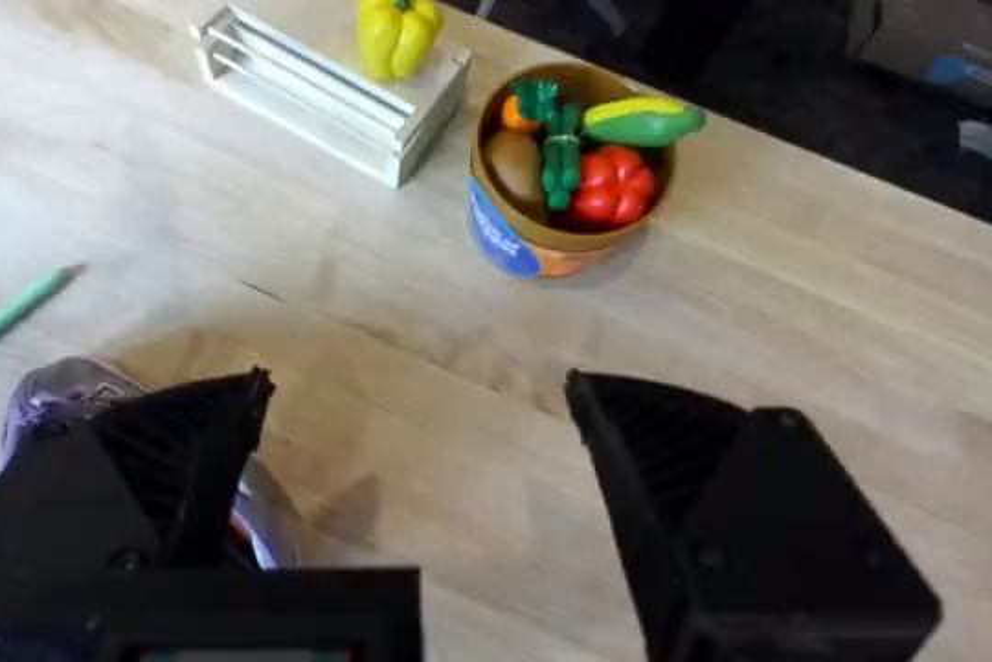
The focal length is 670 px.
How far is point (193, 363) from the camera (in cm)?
47.5
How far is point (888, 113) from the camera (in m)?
1.713
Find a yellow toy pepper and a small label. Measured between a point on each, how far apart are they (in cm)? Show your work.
Yellow toy pepper: pixel (390, 52), depth ≈ 47.0 cm
Small label: pixel (504, 247), depth ≈ 47.2 cm
Difference across the image ≈ 15.8 cm
Depth difference = 47.2 − 47.0 = 0.2 cm
Distance = √(difference across the image² + depth difference²) = √(15.8² + 0.2²) = 15.8 cm
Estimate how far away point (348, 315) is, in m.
0.494
